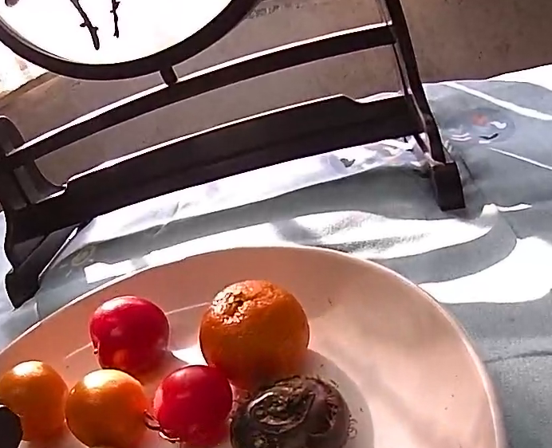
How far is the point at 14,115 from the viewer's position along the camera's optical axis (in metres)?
1.019

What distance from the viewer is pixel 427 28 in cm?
88.3

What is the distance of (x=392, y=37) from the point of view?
1.058 ft

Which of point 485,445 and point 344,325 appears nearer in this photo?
point 485,445

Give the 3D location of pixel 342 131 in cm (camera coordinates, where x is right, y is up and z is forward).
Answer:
(5.1, 7.0, 36.4)

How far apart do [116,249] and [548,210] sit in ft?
1.014

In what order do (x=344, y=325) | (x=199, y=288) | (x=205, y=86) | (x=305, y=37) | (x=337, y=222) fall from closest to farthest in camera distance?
(x=344, y=325), (x=199, y=288), (x=337, y=222), (x=205, y=86), (x=305, y=37)

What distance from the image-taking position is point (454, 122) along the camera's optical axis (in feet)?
1.384

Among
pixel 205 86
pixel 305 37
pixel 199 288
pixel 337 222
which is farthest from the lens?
pixel 305 37

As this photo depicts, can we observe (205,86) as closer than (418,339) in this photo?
No

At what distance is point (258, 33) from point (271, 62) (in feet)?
2.114

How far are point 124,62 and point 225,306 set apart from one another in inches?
9.69

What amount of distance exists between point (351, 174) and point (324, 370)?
0.723 feet

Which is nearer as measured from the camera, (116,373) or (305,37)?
(116,373)

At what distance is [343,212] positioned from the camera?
314mm

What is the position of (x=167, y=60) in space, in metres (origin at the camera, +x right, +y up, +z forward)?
(-0.075, 0.124, 0.347)

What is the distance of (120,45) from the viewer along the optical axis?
35.1 centimetres

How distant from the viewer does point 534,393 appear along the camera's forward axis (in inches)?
6.28

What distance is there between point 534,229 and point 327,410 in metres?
0.165

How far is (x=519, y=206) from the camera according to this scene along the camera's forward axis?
0.269m

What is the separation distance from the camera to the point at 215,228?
0.355m

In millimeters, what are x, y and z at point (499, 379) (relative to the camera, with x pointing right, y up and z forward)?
(90, -55, 171)

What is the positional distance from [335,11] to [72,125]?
684 millimetres
